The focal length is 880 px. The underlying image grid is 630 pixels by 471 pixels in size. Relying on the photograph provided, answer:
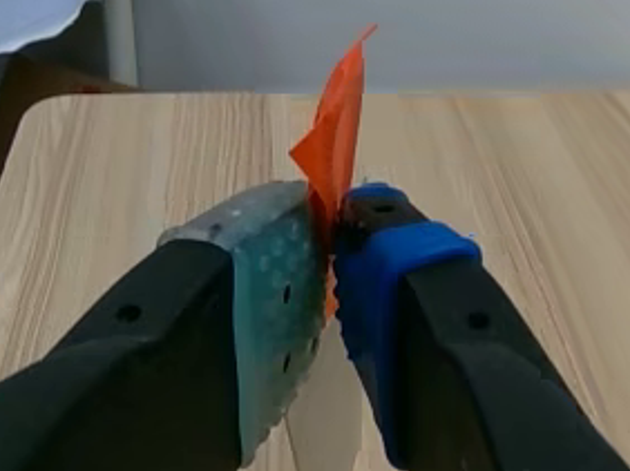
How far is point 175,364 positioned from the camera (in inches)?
3.55

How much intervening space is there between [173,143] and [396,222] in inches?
24.45

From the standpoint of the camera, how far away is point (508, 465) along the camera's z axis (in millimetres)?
69

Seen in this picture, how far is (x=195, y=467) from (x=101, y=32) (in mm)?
1014

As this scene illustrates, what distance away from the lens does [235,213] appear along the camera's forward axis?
114 millimetres

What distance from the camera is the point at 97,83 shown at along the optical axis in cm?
107.5

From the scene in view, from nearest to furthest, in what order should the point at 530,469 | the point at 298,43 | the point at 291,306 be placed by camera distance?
the point at 530,469 < the point at 291,306 < the point at 298,43

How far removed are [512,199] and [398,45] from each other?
0.293m

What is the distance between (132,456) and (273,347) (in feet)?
0.115

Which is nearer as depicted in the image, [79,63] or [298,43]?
[298,43]

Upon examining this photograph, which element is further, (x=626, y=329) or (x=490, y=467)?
(x=626, y=329)

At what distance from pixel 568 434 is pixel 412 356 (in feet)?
0.092

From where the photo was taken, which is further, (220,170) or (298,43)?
(298,43)

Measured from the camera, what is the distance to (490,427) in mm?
74

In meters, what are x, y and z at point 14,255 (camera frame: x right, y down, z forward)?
(-0.200, 0.013, 0.611)

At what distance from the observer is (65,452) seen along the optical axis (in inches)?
2.92

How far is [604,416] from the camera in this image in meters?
0.493

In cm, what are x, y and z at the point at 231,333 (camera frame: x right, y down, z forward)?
(-0.9, 1.1, 10.3)

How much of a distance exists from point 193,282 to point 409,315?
0.079 feet

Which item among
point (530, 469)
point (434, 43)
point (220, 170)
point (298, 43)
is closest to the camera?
point (530, 469)

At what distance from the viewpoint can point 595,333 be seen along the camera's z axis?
0.543 m

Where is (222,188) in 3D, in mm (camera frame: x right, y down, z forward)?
(-68, -36, 669)

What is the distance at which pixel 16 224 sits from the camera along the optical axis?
0.638m
